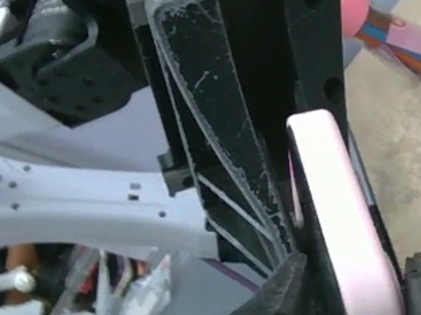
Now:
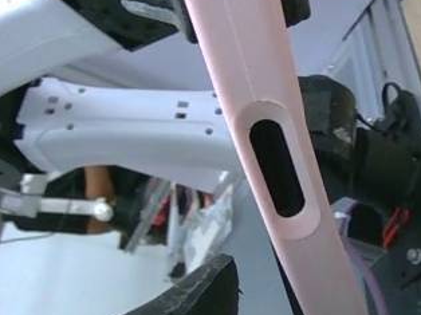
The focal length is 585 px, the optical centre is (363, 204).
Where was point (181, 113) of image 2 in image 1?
[134, 195]
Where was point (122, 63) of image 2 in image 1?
[62, 141]
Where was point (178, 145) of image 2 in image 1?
[131, 227]
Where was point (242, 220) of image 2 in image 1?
[181, 290]
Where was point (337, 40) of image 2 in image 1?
hidden
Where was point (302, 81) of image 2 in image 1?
hidden
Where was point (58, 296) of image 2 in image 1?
out of view
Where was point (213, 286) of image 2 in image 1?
on the gripper
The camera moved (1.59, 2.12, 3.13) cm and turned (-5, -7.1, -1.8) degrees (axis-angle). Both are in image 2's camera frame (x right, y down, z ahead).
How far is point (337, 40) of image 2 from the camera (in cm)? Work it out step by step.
Same point in image 1: hidden, so can't triangulate
Depth by eye ≈ 76.5 cm
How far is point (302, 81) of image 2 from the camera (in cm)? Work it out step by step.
Same point in image 1: hidden, so can't triangulate
Depth by eye ≈ 46.4 cm
